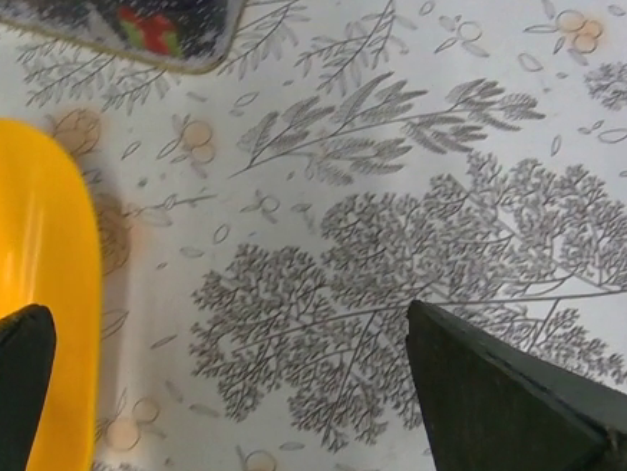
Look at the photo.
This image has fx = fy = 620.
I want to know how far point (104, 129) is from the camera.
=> Around 21.8 cm
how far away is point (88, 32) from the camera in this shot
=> Around 21.0 cm
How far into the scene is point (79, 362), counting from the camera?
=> Around 17.2 cm
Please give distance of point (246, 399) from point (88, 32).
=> Around 13.8 cm
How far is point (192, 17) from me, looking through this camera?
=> Around 18.8 cm
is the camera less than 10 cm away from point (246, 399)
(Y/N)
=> N
